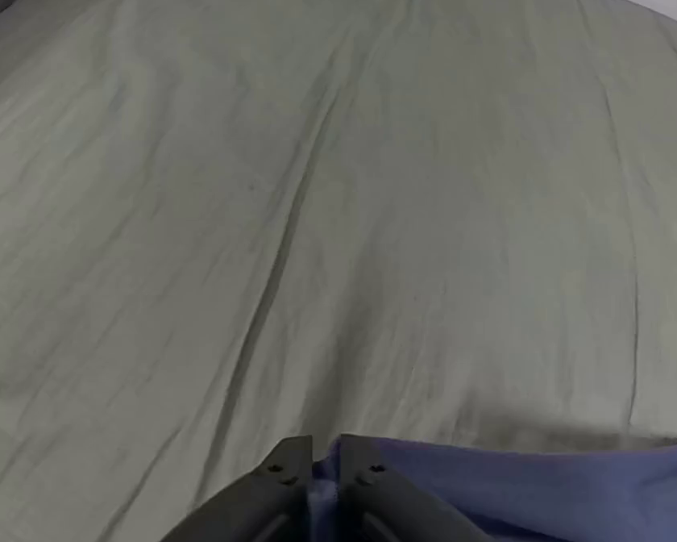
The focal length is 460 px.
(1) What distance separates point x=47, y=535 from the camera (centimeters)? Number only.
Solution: 17.9
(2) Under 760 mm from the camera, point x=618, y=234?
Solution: Yes
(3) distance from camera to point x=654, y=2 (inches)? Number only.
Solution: 29.9
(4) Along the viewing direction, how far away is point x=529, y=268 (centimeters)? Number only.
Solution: 30.6
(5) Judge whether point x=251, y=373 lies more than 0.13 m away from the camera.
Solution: Yes
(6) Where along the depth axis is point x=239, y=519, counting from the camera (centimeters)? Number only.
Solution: 7.5
